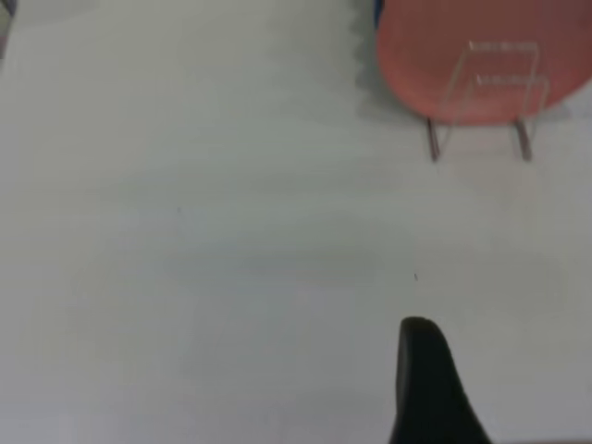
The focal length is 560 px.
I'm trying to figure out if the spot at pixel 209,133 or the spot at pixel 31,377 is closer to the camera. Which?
spot at pixel 31,377
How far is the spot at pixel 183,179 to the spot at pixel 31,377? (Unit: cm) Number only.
21.3
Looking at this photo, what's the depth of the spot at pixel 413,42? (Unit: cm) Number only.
49.7
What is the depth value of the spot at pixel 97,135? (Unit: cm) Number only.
56.7
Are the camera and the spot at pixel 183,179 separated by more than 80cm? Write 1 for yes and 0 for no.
0
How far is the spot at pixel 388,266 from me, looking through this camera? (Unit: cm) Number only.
49.4
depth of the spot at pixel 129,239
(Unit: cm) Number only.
51.7
